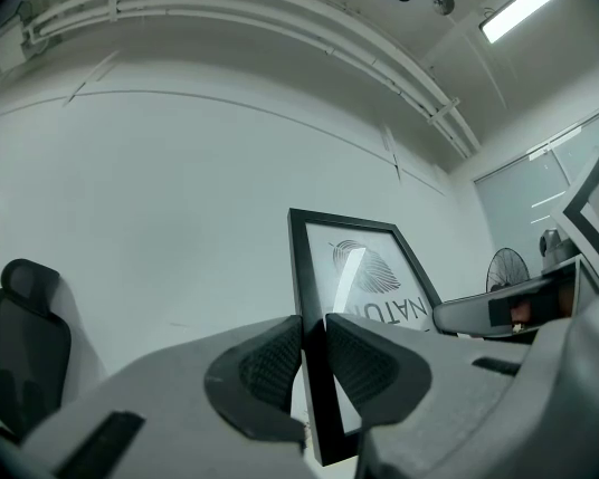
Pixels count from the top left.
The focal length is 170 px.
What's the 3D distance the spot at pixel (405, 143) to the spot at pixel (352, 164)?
1008 millimeters

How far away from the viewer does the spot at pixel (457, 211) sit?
1521 millimeters

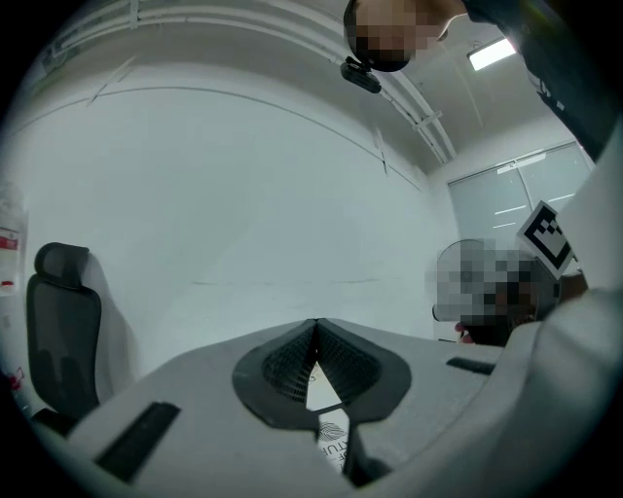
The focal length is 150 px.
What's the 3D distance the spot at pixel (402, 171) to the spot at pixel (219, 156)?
1734 millimeters

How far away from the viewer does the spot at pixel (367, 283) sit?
884 millimeters

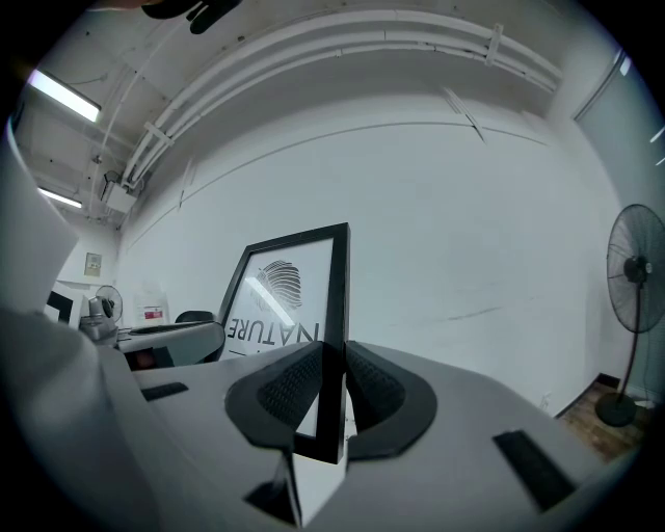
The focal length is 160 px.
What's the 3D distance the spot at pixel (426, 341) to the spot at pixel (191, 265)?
1562 millimeters

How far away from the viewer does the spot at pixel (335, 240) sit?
153 millimeters

